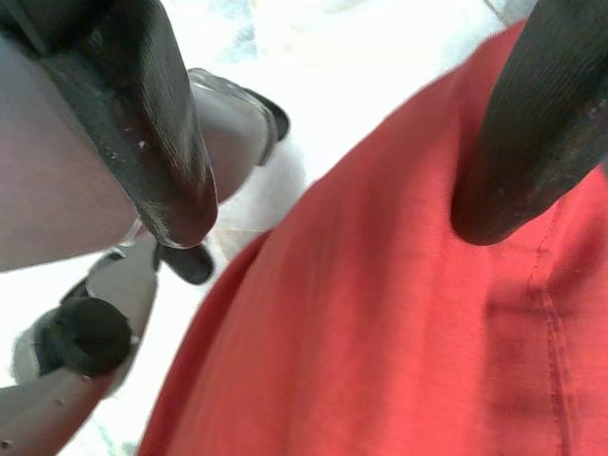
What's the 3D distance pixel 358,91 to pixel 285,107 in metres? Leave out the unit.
0.124

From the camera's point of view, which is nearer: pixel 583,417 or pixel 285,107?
pixel 583,417

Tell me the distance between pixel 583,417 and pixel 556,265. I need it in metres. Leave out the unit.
0.036

